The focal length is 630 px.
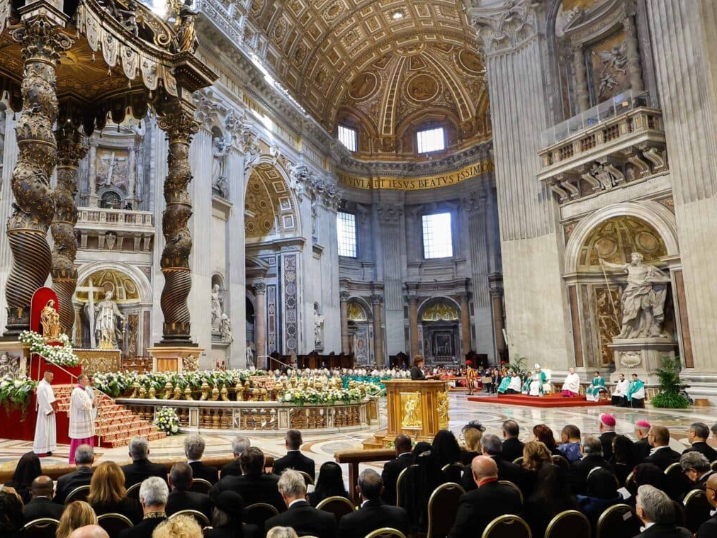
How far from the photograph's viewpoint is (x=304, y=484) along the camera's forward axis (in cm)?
340

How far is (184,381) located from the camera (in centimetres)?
1048

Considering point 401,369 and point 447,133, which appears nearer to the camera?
point 401,369

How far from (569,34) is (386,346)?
19383 millimetres

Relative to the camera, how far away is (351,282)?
3345cm

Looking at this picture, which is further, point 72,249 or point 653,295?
point 653,295

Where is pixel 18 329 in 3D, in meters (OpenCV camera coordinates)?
(-4.91, 0.87, 8.41)

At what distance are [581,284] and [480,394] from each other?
17.4 feet

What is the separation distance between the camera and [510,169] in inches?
747

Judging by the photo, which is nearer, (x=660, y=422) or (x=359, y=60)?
(x=660, y=422)

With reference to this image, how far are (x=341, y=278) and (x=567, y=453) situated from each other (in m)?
27.5

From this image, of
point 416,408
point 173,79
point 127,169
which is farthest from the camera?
point 127,169

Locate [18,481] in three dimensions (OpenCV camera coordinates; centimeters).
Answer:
(-224, 140, 383)

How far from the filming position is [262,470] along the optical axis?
4.11 meters

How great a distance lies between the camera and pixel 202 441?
470cm

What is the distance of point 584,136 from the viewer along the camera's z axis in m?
16.6

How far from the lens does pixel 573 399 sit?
1581 centimetres

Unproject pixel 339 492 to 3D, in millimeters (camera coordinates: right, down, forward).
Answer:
(-151, 1474, 4186)

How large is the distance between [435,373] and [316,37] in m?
16.9

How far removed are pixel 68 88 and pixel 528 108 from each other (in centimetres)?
1268

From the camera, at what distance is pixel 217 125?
2197 cm

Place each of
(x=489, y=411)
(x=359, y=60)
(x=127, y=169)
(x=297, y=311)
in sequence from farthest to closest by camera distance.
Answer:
(x=359, y=60), (x=297, y=311), (x=127, y=169), (x=489, y=411)

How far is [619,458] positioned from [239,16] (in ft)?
75.1
